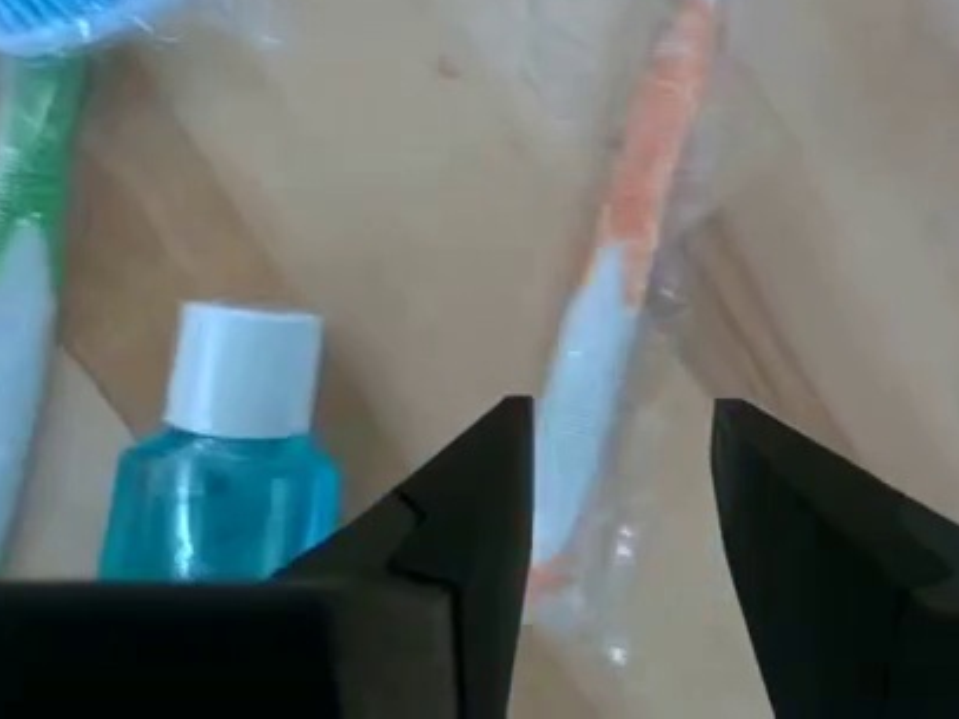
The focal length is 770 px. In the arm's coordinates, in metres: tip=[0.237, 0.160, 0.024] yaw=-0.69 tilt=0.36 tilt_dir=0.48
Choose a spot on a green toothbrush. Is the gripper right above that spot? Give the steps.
Green toothbrush: at (1, 319)
Spot straight below the gripper: (580, 389)
Offset right in the picture: about -0.096 m
Offset up in the picture: about 0.014 m
Picture right, in the arm's axes = (cos(yaw), sin(yaw)) = (cos(-0.69), sin(-0.69)) = (0.771, -0.637)
Picture up, in the arm's axes = (-sin(yaw), cos(yaw)) = (0.637, 0.771)
Move = offset right * picture right + offset up * picture up = -0.096 * (0.771, -0.637) + 0.014 * (0.637, 0.771) = (-0.065, 0.072) m
Target = tip + move = (0.237, 0.160) + (-0.065, 0.072) = (0.172, 0.232) m
Distance to move = sqrt((-0.065)^2 + 0.072^2) = 0.097 m
Lined up (within 0.02 m)? 0.097 >= 0.02, so no
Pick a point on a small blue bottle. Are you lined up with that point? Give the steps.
Small blue bottle: at (222, 496)
Spot straight below the gripper: (580, 389)
Offset right in the picture: about -0.059 m
Offset up in the picture: about -0.013 m
Picture right, in the arm's axes = (cos(yaw), sin(yaw)) = (cos(-0.69), sin(-0.69)) = (0.771, -0.637)
Picture up, in the arm's axes = (-sin(yaw), cos(yaw)) = (0.637, 0.771)
Move = offset right * picture right + offset up * picture up = -0.059 * (0.771, -0.637) + (-0.013) * (0.637, 0.771) = (-0.054, 0.028) m
Target = tip + move = (0.237, 0.160) + (-0.054, 0.028) = (0.183, 0.188) m
Distance to move = sqrt((-0.054)^2 + 0.028^2) = 0.061 m
Lined up (within 0.02 m)? 0.061 >= 0.02, so no
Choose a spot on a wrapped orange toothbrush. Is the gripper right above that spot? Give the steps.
Wrapped orange toothbrush: at (620, 274)
Spot straight below the gripper: (580, 389)
Offset right in the picture: about 0.008 m
Offset up in the picture: about 0.022 m
Picture right, in the arm's axes = (cos(yaw), sin(yaw)) = (cos(-0.69), sin(-0.69)) = (0.771, -0.637)
Picture up, in the arm's axes = (-sin(yaw), cos(yaw)) = (0.637, 0.771)
Move = offset right * picture right + offset up * picture up = 0.008 * (0.771, -0.637) + 0.022 * (0.637, 0.771) = (0.020, 0.012) m
Target = tip + move = (0.237, 0.160) + (0.020, 0.012) = (0.257, 0.172) m
Distance to move = sqrt(0.020^2 + 0.012^2) = 0.023 m
Lined up (within 0.02 m)? 0.023 >= 0.02, so no
